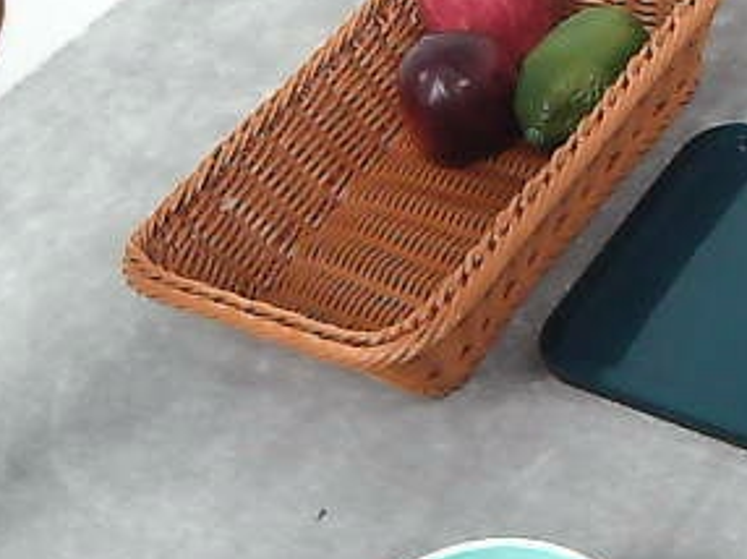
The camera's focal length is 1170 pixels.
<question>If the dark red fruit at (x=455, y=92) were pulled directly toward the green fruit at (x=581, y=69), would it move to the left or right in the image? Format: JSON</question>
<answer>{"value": "right"}</answer>
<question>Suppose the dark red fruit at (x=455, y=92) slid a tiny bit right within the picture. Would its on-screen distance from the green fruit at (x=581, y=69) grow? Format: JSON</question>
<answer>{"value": "no"}</answer>
